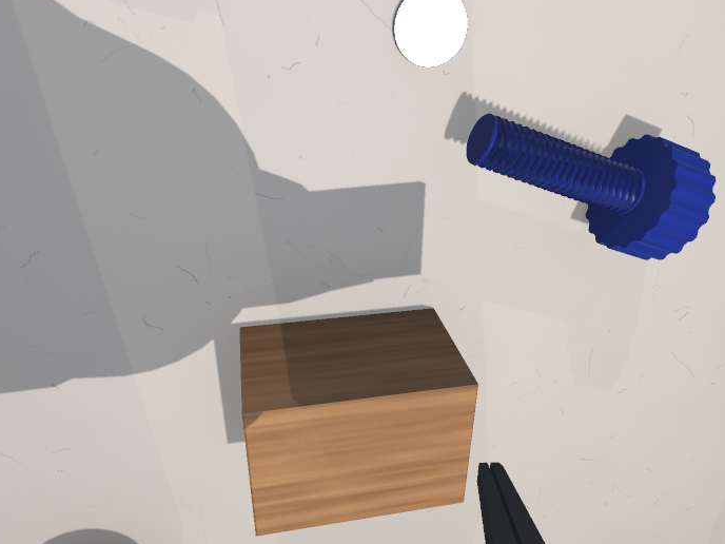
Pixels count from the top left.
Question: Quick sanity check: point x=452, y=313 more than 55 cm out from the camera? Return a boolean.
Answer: false

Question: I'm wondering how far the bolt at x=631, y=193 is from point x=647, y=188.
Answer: approximately 0.5 cm

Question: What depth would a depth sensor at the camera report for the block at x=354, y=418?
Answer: approximately 17.7 cm

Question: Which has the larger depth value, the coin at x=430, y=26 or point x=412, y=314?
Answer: point x=412, y=314

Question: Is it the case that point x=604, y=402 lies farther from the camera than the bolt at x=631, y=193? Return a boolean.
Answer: true

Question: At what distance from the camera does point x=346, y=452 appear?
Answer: approximately 18.3 cm

